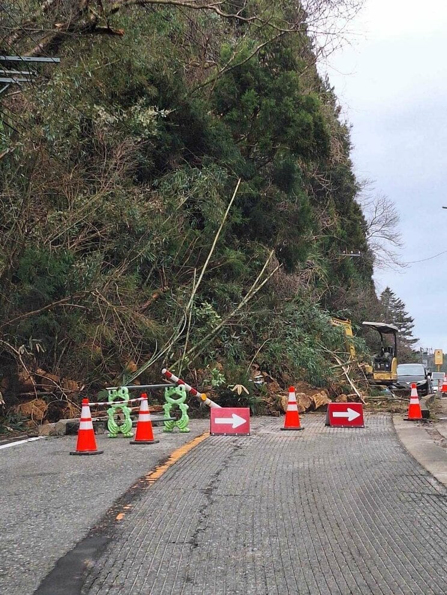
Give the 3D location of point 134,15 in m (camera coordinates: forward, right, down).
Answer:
(15.68, -2.04, -6.45)

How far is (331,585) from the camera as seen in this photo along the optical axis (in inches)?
169

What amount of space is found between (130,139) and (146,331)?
4764 mm

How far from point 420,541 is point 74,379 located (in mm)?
11119

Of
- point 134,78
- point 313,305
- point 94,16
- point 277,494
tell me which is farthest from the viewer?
point 313,305

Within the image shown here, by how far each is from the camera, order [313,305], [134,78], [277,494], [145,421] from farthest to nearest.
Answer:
[313,305], [134,78], [145,421], [277,494]

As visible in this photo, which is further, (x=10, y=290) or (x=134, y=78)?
(x=134, y=78)

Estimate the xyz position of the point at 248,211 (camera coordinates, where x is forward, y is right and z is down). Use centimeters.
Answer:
(2217, 81, -280)

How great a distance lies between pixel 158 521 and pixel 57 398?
942cm

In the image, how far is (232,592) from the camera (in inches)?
163

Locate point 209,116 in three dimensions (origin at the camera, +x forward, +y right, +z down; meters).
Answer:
(20.77, -0.43, -5.47)

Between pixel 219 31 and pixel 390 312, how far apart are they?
54.3 meters

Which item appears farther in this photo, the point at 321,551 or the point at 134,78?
the point at 134,78

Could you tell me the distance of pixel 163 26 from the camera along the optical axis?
1795 cm

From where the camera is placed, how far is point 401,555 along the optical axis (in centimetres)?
488

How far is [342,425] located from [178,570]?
9.45 metres

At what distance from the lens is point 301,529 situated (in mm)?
5535

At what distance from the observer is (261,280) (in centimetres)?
2136

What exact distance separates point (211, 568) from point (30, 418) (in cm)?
1001

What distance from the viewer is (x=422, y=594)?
4.13m

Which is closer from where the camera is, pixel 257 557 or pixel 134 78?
pixel 257 557

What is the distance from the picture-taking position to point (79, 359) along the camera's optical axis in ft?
50.2

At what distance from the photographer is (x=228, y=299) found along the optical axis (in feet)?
62.2
